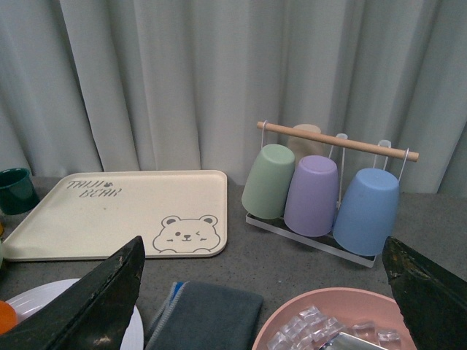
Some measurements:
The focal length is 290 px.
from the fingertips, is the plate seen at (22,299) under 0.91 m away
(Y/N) Y
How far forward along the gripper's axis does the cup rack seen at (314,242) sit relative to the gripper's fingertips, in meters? Roughly 0.291 m.
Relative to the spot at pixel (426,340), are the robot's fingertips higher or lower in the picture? The robot's fingertips are higher in the picture.
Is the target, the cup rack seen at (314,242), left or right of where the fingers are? Looks like right.
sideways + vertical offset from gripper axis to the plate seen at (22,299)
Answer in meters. Move 0.287 m left and 0.258 m down.
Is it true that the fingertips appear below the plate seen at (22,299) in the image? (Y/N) N.
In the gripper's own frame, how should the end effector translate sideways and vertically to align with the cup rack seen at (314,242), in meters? It's 0.125 m right and 0.266 m down.
